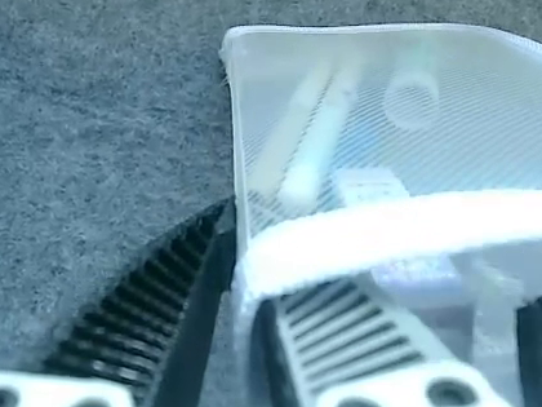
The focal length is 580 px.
the small round cap grip opening = 0.025 metres.
lens-to-pouch distance = 0.259 metres.
the small round cap depth from viewpoint = 0.268 metres.
true distance the pouch located at x=449, y=131 to the small round cap located at x=411, y=96 = 0.024 metres.
